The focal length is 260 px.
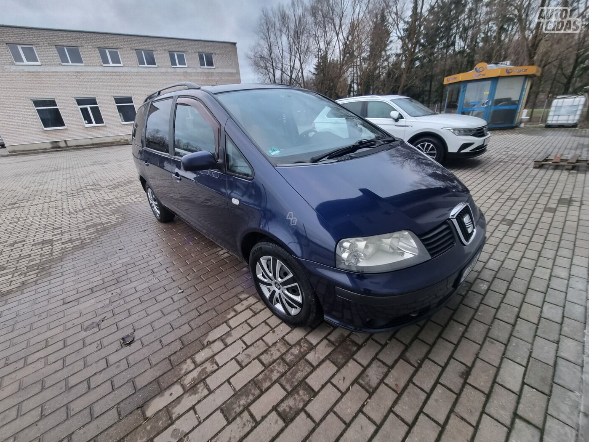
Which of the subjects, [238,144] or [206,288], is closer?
[238,144]

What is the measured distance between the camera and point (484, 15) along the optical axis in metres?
17.3

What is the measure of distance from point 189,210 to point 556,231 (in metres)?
4.53

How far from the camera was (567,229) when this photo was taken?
3.36 m

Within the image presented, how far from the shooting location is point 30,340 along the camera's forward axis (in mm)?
2316

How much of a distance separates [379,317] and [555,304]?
69.4 inches

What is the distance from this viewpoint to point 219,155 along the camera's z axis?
89.2 inches

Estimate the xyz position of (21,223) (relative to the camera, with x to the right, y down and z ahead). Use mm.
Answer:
(-5344, 53, 5077)

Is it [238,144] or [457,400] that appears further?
[238,144]

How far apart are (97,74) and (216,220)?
2501 cm

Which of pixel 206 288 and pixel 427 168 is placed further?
pixel 206 288

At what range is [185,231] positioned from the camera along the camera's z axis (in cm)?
419

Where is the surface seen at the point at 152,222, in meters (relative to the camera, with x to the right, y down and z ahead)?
(-2.57, 0.03, 4.71)

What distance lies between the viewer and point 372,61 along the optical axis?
21.6m

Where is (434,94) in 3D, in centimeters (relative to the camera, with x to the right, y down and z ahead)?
(1455, -1320, 2737)

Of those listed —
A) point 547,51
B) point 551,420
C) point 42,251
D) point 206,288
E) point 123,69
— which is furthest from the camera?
point 123,69

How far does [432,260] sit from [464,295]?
1044 mm

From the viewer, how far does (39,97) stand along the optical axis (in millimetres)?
18199

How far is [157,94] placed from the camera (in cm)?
384

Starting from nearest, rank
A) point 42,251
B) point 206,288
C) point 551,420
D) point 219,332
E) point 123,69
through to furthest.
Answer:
point 551,420 → point 219,332 → point 206,288 → point 42,251 → point 123,69

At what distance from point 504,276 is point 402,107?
17.1 ft

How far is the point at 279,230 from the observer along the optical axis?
1.84 metres

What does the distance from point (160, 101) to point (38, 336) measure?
290 cm
